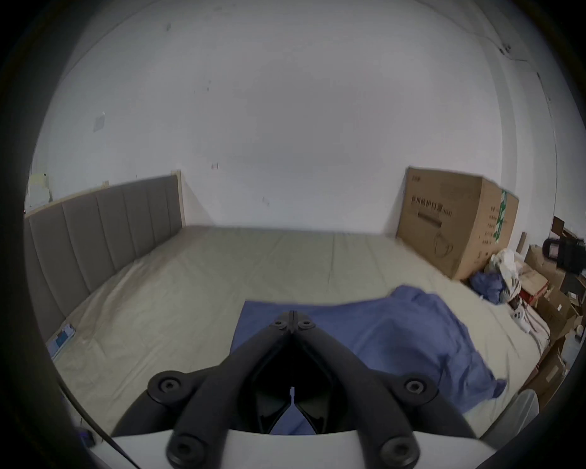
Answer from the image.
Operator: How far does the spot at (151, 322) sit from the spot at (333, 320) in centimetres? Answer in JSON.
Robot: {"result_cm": 50.0}
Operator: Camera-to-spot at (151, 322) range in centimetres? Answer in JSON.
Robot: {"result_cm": 34.6}
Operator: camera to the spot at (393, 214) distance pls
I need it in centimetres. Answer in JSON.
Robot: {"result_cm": 112.9}
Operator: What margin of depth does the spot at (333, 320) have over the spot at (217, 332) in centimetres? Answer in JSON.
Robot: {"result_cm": 6.6}
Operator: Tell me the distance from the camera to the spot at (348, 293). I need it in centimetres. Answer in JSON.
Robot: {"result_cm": 55.1}
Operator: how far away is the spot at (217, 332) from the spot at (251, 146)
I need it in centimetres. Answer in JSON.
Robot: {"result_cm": 97.8}
